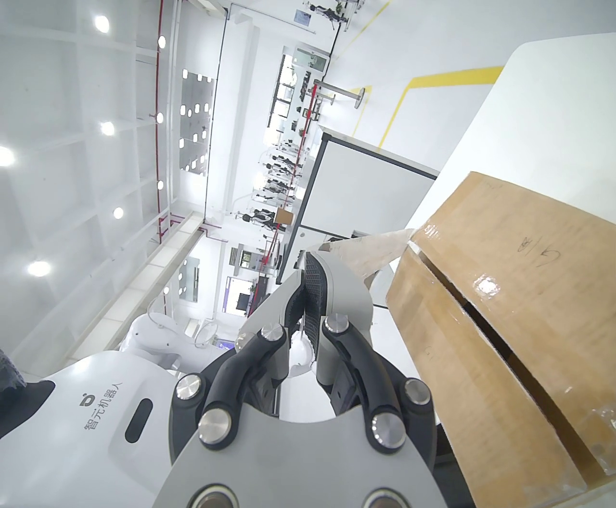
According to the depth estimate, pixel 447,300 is 0.28 meters from the camera.
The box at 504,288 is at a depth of 0.22 meters.
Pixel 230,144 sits 5.66 meters from the camera.
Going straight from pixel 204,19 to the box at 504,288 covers 6.89 meters.
